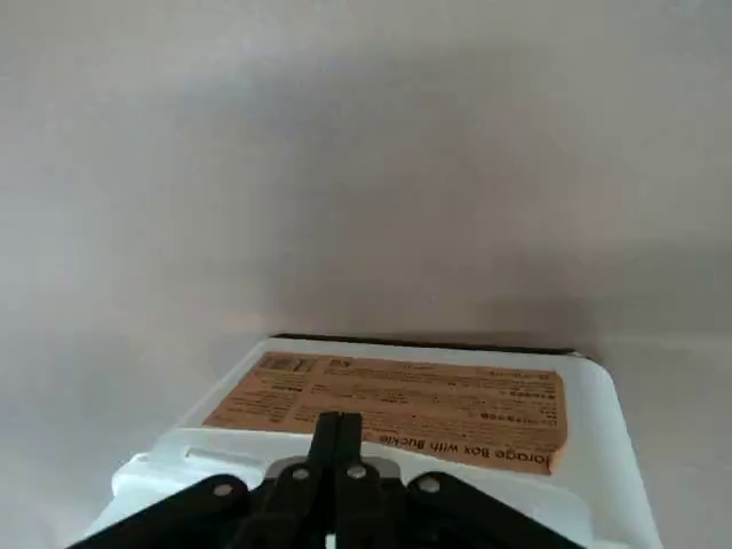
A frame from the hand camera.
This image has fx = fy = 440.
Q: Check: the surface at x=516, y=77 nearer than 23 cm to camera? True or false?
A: True
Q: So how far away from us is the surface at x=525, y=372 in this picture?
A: 20.9 cm
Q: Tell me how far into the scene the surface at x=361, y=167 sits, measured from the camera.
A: 20.7 cm
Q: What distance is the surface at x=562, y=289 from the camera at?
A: 20.4 cm
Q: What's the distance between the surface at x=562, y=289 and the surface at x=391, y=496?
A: 13.8 cm
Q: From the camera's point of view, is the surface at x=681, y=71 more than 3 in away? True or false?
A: True
